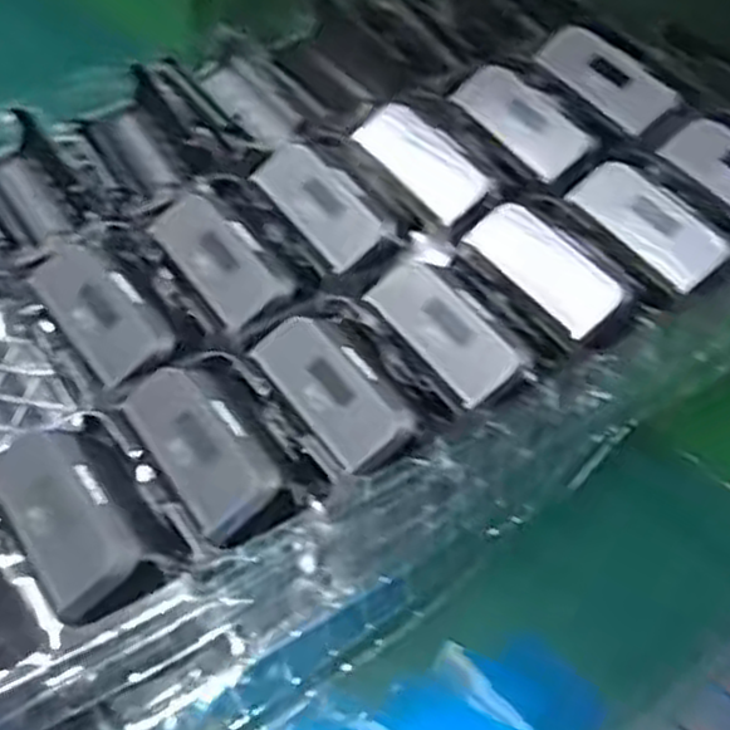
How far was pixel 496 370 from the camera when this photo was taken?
38.6cm

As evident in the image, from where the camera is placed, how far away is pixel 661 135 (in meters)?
0.502

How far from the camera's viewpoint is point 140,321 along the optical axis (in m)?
0.399

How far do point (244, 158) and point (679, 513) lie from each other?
0.272 m

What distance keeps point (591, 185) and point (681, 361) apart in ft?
0.310

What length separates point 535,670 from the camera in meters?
0.422

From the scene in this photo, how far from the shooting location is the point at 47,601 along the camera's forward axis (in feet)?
1.027

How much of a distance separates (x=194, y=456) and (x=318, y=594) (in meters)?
0.081

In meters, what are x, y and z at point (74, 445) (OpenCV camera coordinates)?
(-0.112, 0.031, 0.361)

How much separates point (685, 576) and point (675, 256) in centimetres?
14.5

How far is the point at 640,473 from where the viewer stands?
0.476 m

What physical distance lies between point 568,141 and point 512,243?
0.073m

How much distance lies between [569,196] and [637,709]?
0.779 ft

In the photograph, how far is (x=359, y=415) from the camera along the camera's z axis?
370 mm

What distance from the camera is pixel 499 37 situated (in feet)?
1.831

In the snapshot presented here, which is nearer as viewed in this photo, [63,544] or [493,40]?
[63,544]

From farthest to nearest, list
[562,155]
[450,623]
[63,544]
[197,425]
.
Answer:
1. [562,155]
2. [450,623]
3. [197,425]
4. [63,544]

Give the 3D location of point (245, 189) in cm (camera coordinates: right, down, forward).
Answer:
(-5.8, -8.3, 47.1)

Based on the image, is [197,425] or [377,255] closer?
[197,425]

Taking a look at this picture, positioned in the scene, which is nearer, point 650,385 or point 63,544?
point 63,544

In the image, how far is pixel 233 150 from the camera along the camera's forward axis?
0.478m

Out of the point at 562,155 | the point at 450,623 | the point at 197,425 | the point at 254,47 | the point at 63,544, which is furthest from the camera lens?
the point at 254,47

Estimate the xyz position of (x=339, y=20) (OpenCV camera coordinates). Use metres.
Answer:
(-0.015, -0.183, 0.546)
